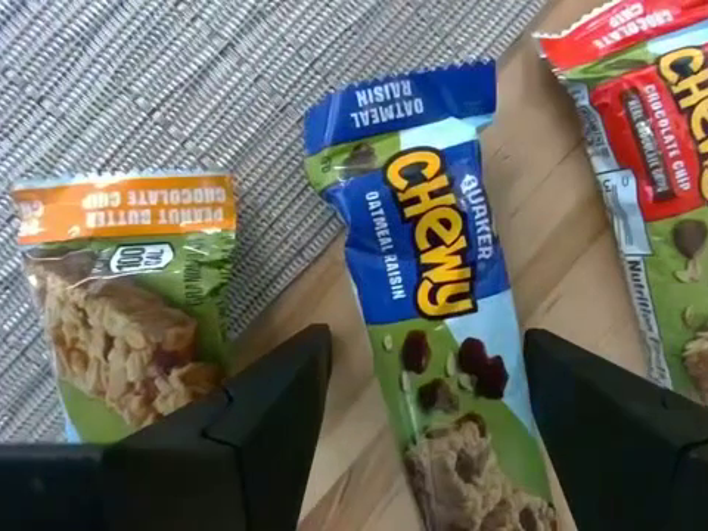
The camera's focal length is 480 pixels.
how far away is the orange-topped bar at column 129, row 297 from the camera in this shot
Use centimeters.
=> Around 7.8 centimeters.
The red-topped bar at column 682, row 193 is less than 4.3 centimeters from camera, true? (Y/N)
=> N.
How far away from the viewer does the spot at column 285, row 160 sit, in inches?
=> Maybe 3.5 inches.
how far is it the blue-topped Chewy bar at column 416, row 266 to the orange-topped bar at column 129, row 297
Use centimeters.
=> Roughly 4.7 centimeters in a straight line.
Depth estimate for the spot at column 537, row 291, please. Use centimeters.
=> Maybe 9.6 centimeters.
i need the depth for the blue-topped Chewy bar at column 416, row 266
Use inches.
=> About 3.3 inches from the camera.
